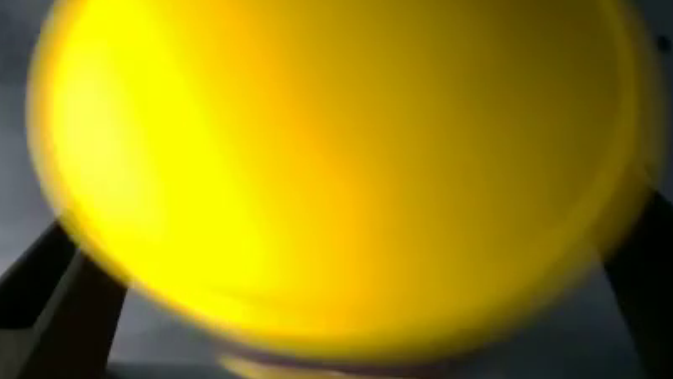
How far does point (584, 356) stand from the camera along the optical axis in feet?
0.790

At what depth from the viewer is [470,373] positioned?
0.237m

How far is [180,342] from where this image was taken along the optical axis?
246 millimetres

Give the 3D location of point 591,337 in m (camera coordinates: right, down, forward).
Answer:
(0.111, 0.065, 0.244)

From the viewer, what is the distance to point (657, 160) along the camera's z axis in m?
0.221

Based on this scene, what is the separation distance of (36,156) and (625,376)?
1.003 ft

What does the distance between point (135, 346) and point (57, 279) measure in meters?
0.174

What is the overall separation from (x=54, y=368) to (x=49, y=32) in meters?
0.314

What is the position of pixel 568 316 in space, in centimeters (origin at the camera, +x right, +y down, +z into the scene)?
(10.3, 5.6, 24.8)

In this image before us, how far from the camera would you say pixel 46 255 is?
8.8cm

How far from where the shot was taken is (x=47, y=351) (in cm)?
7.6

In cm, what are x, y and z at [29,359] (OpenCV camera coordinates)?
(-4.1, 2.3, 7.2)

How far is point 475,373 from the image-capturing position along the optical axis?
23.7 cm

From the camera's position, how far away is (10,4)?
0.346 m

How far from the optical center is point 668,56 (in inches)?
7.57
